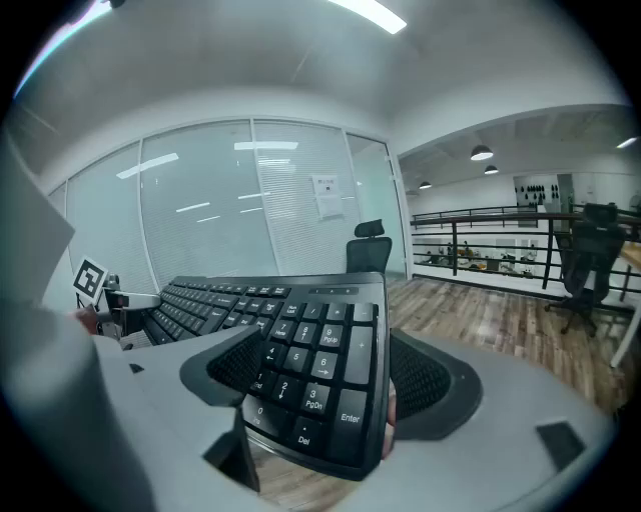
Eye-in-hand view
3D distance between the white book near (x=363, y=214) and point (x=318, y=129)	Can't see any white book.
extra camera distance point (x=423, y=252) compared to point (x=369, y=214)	0.56m.
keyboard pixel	(x=321, y=350)
